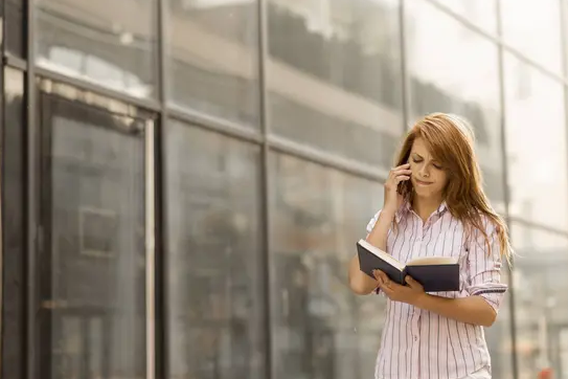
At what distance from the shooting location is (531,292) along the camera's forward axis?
27.7 meters

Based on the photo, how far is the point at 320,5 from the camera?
18133 mm

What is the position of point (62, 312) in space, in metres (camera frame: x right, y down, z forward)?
(-1.20, 0.66, 11.91)

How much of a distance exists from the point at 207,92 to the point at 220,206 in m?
0.77

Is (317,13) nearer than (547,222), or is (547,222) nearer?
(317,13)

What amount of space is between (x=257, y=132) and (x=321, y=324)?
86.4 inches

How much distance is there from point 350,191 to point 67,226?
23.2 ft

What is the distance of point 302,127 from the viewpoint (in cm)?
1730

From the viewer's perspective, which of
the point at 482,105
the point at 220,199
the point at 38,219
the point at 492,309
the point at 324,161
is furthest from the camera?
the point at 482,105

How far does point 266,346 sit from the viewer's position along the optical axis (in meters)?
15.8

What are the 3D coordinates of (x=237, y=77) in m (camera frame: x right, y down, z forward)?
(-0.33, -0.79, 15.63)

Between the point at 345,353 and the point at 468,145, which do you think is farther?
the point at 345,353

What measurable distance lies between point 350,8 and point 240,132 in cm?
394

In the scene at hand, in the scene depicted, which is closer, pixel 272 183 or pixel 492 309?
pixel 492 309

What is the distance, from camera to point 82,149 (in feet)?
40.5

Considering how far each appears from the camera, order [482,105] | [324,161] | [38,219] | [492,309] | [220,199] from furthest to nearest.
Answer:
[482,105]
[324,161]
[220,199]
[38,219]
[492,309]

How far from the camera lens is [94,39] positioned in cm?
1274

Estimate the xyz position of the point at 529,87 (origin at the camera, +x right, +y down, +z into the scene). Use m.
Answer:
(3.10, -1.28, 27.75)

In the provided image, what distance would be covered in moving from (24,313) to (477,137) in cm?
1381

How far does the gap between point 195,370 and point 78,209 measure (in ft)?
7.58

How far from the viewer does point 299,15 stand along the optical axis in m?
17.4

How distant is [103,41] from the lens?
42.3ft

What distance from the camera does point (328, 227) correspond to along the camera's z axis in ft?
58.6
